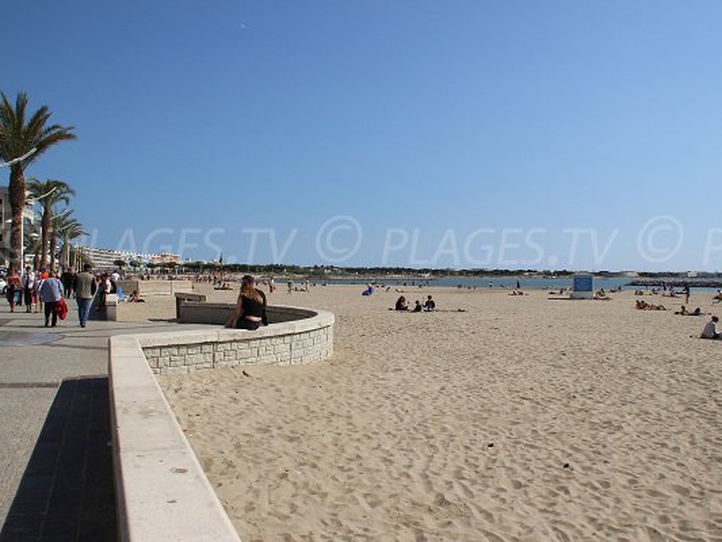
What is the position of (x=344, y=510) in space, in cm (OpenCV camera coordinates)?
(-12, 180, 456)

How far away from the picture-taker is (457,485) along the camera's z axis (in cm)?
519

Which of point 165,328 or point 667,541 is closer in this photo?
point 667,541

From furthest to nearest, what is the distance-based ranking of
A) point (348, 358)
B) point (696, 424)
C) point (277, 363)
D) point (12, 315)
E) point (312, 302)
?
point (312, 302)
point (12, 315)
point (348, 358)
point (277, 363)
point (696, 424)

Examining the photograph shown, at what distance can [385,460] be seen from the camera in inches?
226

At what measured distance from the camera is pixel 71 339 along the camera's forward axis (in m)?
10.6

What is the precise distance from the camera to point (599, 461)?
6.00 m

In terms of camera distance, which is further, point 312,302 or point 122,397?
point 312,302

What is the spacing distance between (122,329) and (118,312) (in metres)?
4.99

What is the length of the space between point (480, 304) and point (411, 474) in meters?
31.7

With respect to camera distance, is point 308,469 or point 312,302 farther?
point 312,302

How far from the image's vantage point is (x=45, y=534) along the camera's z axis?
3.22 metres

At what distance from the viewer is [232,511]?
4.35 meters

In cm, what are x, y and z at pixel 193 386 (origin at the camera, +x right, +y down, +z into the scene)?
(-209, 145, 760)

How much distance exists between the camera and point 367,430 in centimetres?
669

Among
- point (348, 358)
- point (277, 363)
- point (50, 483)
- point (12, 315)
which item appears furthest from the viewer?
point (12, 315)

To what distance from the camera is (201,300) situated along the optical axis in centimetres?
1721

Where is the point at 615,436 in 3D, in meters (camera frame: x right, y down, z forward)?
(2.94, 1.92, 6.88)

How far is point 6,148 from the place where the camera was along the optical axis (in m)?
24.2

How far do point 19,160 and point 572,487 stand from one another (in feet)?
76.4

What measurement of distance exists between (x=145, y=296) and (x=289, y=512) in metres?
25.1

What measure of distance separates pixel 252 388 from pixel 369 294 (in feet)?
135

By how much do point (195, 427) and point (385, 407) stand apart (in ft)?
8.43
